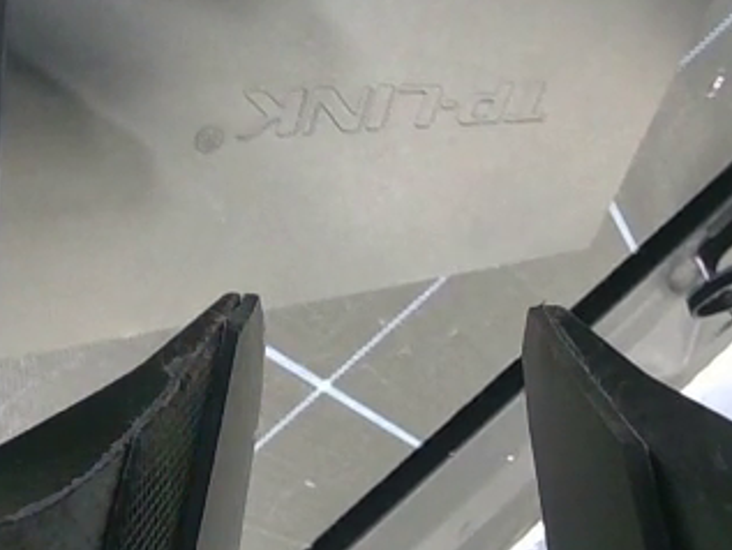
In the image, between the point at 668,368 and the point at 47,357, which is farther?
the point at 668,368

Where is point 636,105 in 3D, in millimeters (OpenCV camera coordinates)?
(67, -42, 220)

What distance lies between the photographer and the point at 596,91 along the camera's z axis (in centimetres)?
20.9

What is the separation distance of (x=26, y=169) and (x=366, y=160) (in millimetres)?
67

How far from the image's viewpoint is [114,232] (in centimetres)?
16.2

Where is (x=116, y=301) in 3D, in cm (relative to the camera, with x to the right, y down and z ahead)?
(-4.6, 0.5, 17.3)

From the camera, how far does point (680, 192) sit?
31.3 cm

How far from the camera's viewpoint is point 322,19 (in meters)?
0.15

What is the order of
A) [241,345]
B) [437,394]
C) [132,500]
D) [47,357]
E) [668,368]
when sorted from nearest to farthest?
[132,500] < [241,345] < [47,357] < [437,394] < [668,368]

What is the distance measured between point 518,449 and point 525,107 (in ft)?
0.67

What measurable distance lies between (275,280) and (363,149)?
0.03 meters

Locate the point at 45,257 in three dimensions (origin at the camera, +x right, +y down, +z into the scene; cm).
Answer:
(-5.5, -0.3, 15.8)

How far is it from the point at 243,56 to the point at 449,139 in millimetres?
57

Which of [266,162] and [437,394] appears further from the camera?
[437,394]

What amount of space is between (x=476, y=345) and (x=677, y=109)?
10.1 cm

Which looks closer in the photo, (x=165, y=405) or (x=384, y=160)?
(x=165, y=405)

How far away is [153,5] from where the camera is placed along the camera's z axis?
0.450 feet

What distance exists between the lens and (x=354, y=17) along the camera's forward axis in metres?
0.16

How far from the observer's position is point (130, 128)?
15.0 cm

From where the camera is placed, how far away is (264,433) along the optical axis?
0.905ft

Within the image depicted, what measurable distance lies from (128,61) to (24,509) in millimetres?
91

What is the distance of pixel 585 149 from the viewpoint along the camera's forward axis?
0.725 feet

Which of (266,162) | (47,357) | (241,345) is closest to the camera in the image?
(241,345)
